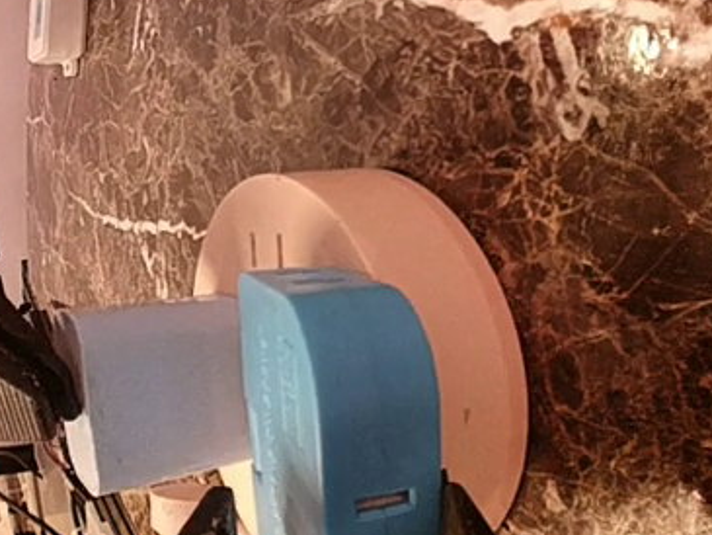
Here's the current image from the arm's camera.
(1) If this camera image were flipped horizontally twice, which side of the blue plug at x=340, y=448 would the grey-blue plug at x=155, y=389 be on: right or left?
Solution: Left
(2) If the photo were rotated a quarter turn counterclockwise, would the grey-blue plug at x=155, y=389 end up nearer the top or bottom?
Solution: Bottom
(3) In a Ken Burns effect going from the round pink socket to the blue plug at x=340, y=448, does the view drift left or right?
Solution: Left
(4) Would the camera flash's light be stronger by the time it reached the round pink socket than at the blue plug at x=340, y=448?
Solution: No
